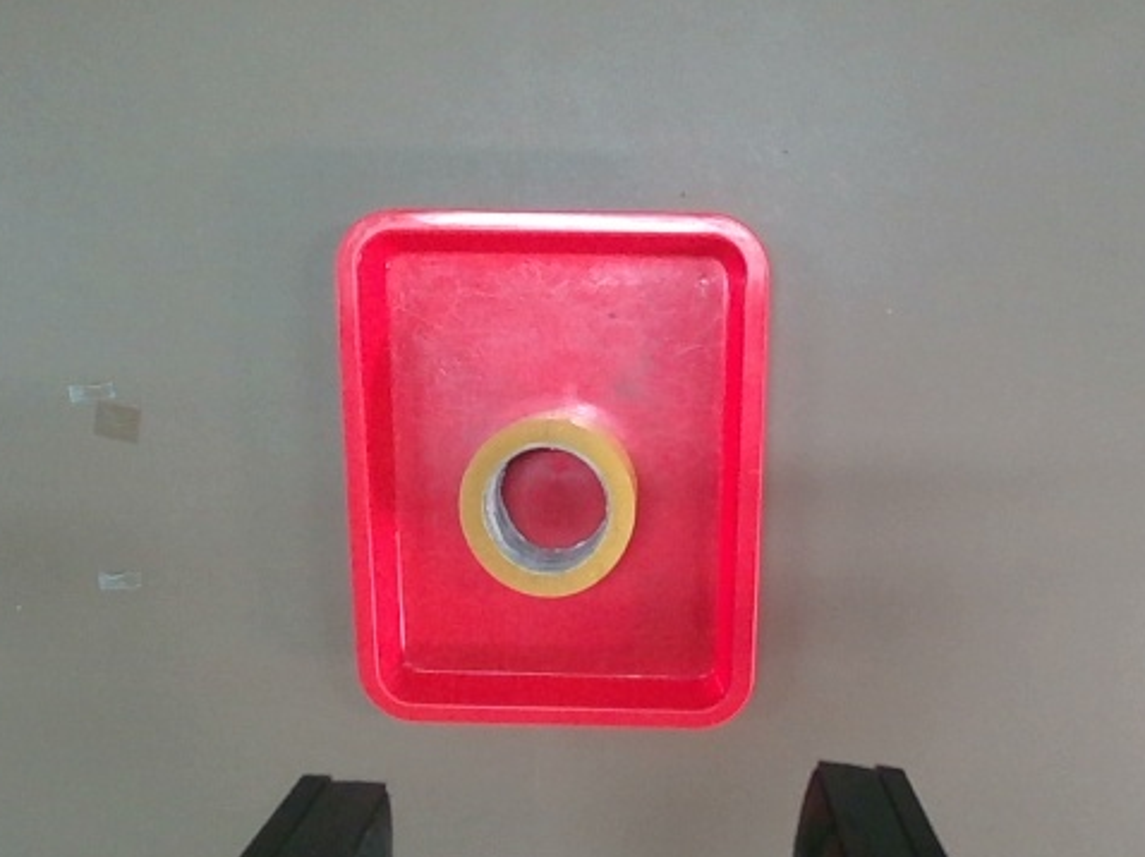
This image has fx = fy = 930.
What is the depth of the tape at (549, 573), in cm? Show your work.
Physical size ~ 11.5 cm
Opposite edges: (547, 415), (547, 597)
Size in the image = 597 - 415 = 182 px
Distance from the camera = focal length * physical size / size in the image = 930 * 11.5 / 182 = 58.8 cm
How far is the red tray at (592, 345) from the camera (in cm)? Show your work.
Physical size ~ 32.8 cm
Opposite edges: (545, 721), (554, 216)
Size in the image = sqrt((554 - 545)**2 + (721 - 216)**2) = 505 px
Distance from the camera = focal length * physical size / size in the image = 930 * 32.8 / 505 = 60.4 cm
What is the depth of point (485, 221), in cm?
56.2
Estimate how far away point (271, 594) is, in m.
0.64
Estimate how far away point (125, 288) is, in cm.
59.9
